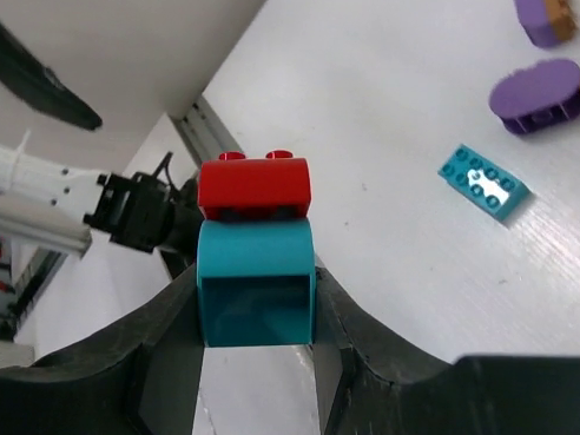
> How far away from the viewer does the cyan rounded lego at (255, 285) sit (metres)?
Estimated at 0.127 m.
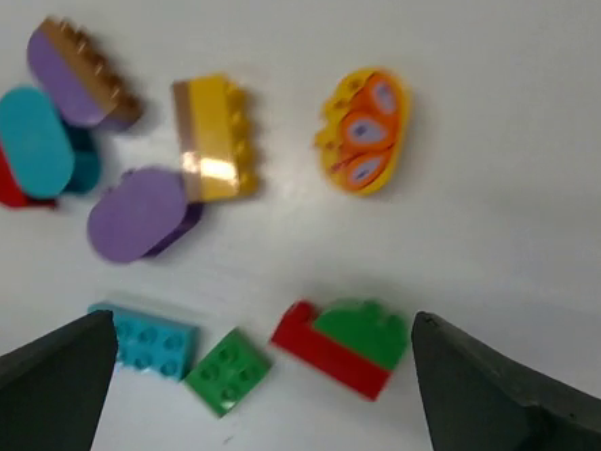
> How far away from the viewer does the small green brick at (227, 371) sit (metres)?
Estimated at 0.294 m.
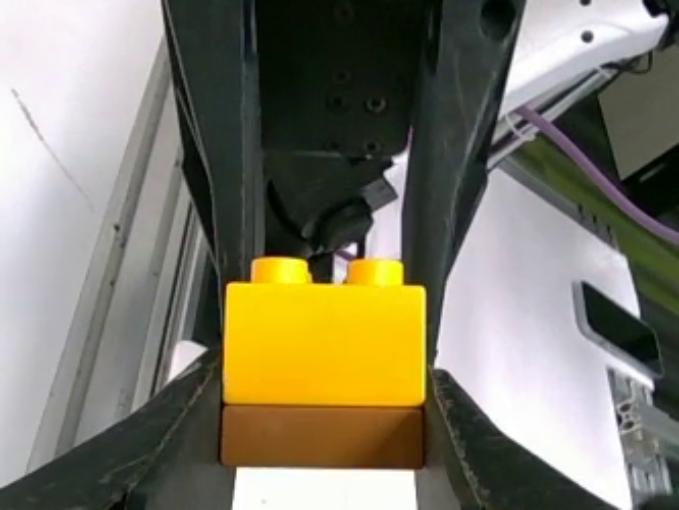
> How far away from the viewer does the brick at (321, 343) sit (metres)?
Estimated at 0.132 m.
